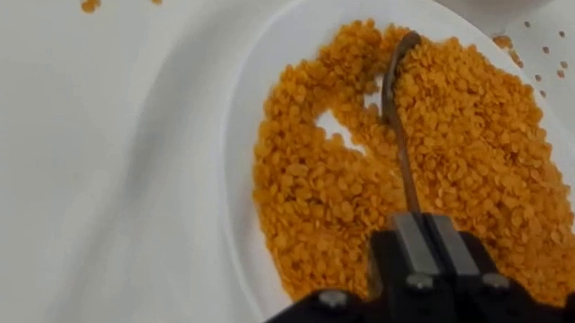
> If I'm looking through this camera, how far away is the white plate seen at x=246, y=172?
The white plate seen at x=246, y=172 sits about 19.5 cm away.
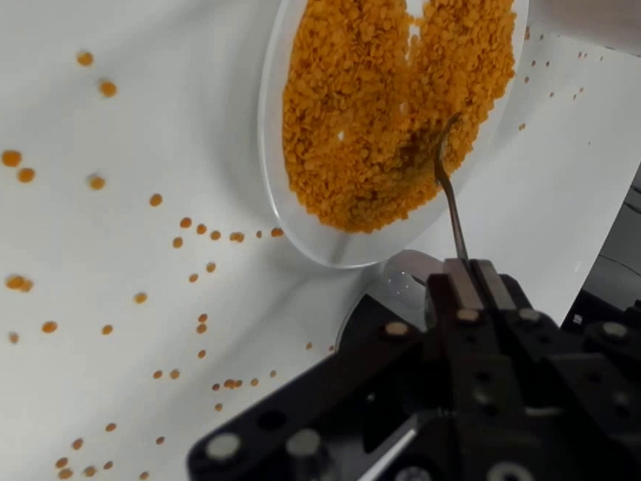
> If I'm looking through this camera, how far away is the orange lentils seen at x=348, y=115?
The orange lentils seen at x=348, y=115 sits about 21.6 cm away.
